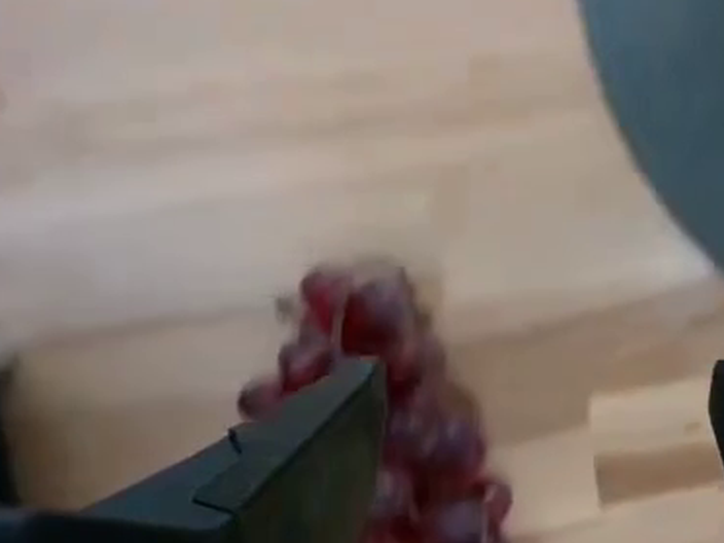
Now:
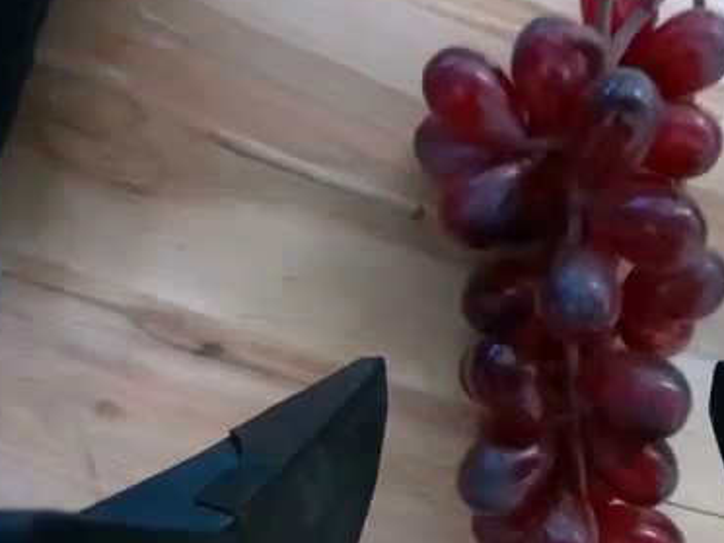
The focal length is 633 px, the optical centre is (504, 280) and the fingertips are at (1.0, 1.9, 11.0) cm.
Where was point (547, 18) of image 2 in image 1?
[288, 346]
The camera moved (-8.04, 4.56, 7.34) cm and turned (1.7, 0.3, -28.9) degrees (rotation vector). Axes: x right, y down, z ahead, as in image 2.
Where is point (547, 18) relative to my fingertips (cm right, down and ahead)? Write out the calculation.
Match in image 1: (288, 346)
Lens distortion: small
With the camera's turn undone = (288, 346) rotated by (-1.7, -0.3, 28.9) degrees = (275, 250)
Shift in x = 275 - 547 = -272 px
Pixels from centre = 275 - 504 = -229 px
Depth = (focal length * move right - pixels from centre * move ahead) / shift = (633 * (-8.04) - (-229) * 7.34) / (-272) = (-5089.32 - (-1680.86)) / (-272) = -3408.46 / (-272) = 12.5 cm
Right of the camera = (x - centre x) * depth / focal length = (547 - 504) * 12.5 / 633 = 0.8 cm
Down from the camera = (y - centre y) * depth / focal length = (18 - 280) * 12.5 / 633 = -5.2 cm
From the fingertips = (right, down, depth) - fingertips = (0.8, -5.2, 12.5) - (1.0, 1.9, 11.0) = (-0.2, -7.1, 1.5) cm
Between the fingers? no
